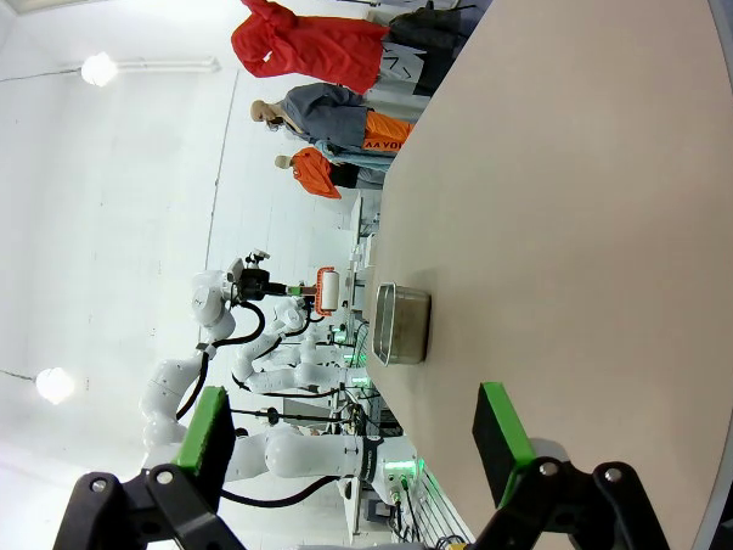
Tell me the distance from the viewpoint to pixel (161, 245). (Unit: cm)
Depth: 443 centimetres.

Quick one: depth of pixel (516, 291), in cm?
Looks like 37 centimetres.

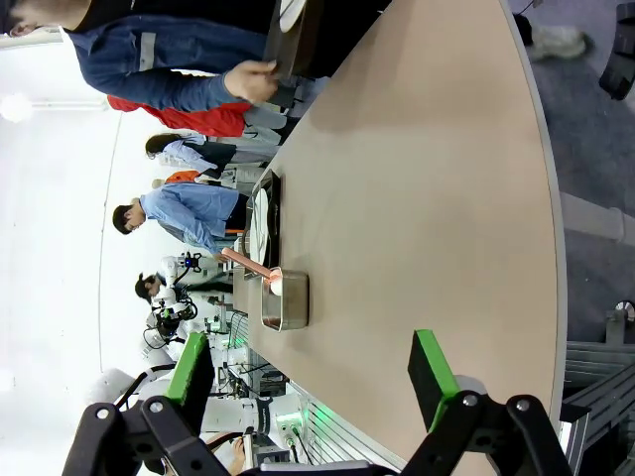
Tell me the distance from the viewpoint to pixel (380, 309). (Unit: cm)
Depth: 43 centimetres.

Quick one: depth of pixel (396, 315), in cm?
Looks like 40 centimetres.

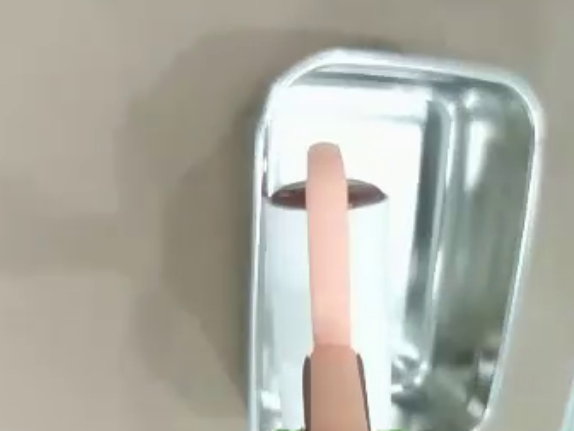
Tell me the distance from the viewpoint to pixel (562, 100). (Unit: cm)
Depth: 33 centimetres.

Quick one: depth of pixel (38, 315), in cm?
Looks like 26 centimetres.

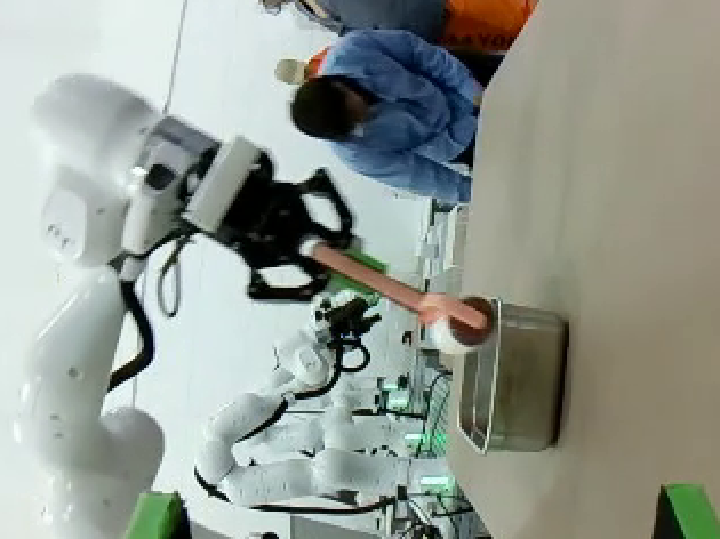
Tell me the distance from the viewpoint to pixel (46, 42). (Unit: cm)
Depth: 455 centimetres.

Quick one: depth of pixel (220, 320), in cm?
Looks like 512 centimetres.

